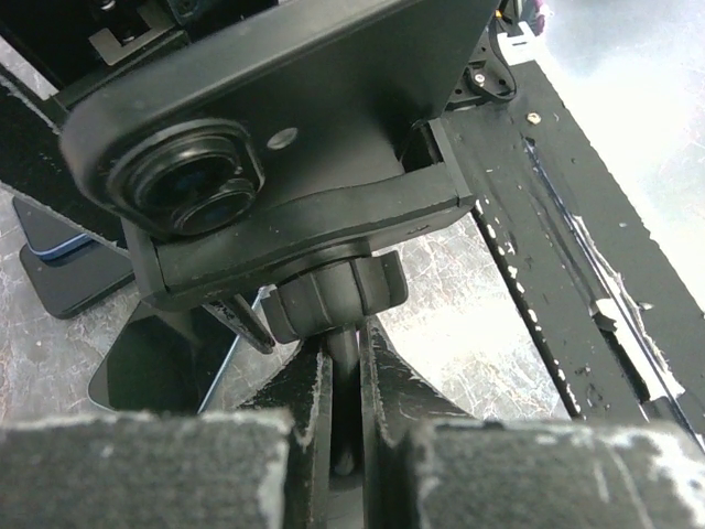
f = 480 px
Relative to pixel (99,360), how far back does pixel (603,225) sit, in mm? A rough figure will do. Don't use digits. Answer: forty-eight millimetres
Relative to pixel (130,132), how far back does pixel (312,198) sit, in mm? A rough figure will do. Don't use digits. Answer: thirty-two millimetres
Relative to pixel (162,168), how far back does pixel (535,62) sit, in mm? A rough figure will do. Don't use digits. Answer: three hundred forty millimetres
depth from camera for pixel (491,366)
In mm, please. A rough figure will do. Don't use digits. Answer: two hundred ninety-nine millimetres
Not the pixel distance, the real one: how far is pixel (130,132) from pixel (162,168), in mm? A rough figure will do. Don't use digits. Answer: seven millimetres
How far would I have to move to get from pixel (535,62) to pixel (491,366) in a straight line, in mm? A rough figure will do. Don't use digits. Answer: two hundred seventy-six millimetres
